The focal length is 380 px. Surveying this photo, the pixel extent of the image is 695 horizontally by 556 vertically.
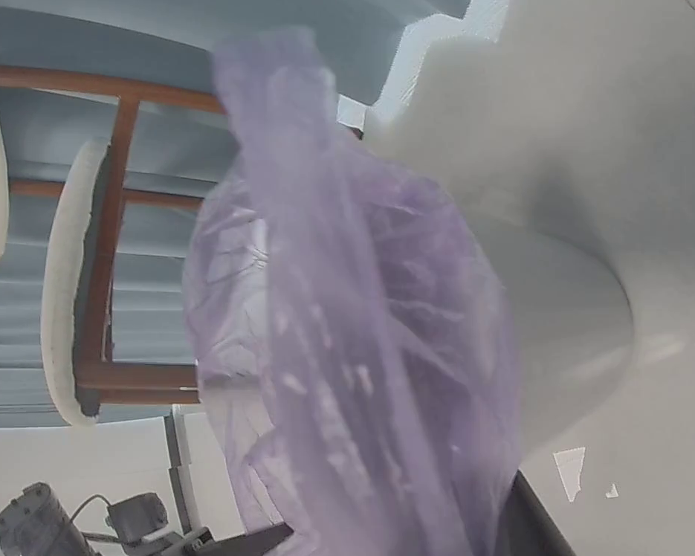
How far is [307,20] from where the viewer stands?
0.507 meters

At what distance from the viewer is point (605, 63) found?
0.299 metres

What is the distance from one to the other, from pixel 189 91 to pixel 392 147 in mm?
322

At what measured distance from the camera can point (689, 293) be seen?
234 millimetres

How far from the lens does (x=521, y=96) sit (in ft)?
1.283

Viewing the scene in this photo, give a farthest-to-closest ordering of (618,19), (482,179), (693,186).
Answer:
(482,179) → (618,19) → (693,186)

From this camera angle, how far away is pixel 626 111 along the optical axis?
0.925 feet

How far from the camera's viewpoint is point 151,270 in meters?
0.999

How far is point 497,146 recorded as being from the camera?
0.421 meters

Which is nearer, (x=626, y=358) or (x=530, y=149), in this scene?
(x=626, y=358)

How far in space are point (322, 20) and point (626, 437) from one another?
2.125ft

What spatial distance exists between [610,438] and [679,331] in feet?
0.413

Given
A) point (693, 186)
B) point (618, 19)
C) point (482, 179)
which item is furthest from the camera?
point (482, 179)

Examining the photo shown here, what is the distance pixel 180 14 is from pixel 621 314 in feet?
1.968

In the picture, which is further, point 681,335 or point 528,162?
point 528,162

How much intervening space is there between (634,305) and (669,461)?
14.9 centimetres

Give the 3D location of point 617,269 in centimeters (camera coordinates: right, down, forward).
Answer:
(24.2, -0.8, 29.2)

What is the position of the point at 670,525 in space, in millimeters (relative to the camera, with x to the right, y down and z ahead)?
(270, 234, 225)

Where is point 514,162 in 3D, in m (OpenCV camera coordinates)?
(0.182, -0.134, 0.398)

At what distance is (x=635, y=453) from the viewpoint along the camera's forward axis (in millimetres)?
265

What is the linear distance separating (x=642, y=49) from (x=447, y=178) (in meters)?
0.286

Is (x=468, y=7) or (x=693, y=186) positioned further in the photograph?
(x=468, y=7)

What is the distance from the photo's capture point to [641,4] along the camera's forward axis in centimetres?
25.9
